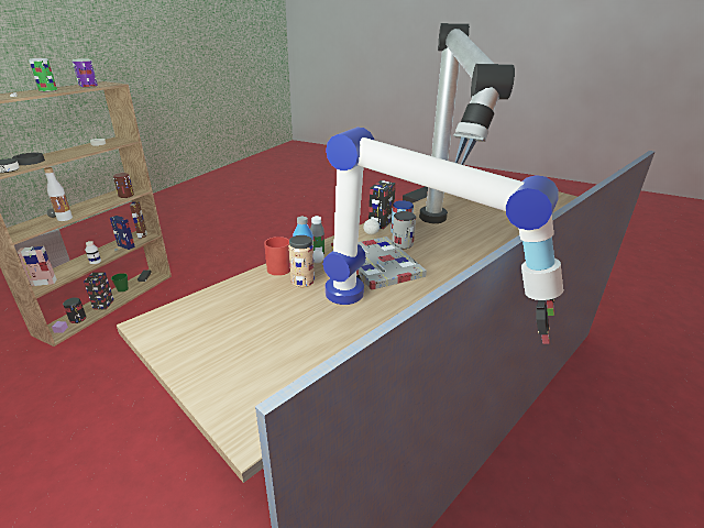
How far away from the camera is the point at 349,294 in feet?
3.75

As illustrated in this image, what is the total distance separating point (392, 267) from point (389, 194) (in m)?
0.37

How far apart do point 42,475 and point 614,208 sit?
2.15 m

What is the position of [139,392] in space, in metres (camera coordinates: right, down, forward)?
(-0.867, 0.522, 1.750)

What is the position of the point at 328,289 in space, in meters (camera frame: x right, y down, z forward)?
(-0.064, 0.070, 1.163)

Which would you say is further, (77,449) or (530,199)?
(77,449)

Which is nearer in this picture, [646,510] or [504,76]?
[504,76]

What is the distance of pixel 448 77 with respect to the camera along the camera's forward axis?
141.6 centimetres

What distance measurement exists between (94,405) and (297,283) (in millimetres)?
1098

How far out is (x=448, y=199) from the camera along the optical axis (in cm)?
185.5

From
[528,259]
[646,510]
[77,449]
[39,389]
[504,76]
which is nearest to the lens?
[528,259]

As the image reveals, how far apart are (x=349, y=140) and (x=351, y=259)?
0.31m

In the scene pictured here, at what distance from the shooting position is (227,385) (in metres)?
0.90

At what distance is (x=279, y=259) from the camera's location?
4.132 feet

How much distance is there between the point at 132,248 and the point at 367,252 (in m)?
1.49

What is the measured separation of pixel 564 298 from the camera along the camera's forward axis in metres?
1.47

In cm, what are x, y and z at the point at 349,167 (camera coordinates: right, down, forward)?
(-0.6, -21.6, 96.6)

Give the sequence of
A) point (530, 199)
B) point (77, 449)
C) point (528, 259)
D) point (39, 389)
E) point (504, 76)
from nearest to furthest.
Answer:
point (530, 199) → point (528, 259) → point (504, 76) → point (77, 449) → point (39, 389)

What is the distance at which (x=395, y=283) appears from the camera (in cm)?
125.1

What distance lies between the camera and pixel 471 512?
134.4 centimetres

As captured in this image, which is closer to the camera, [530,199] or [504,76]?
[530,199]

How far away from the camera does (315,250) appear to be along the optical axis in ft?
4.41

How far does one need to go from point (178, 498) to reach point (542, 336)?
1216 millimetres
